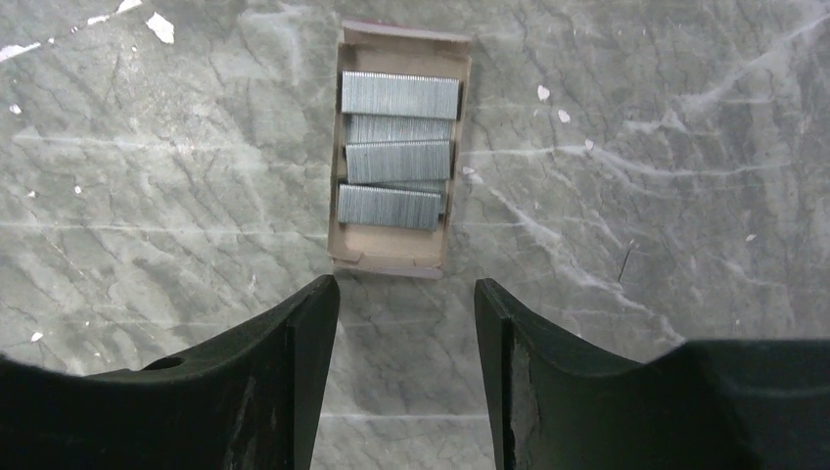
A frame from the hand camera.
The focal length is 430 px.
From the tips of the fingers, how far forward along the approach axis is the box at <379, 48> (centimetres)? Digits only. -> 4.7
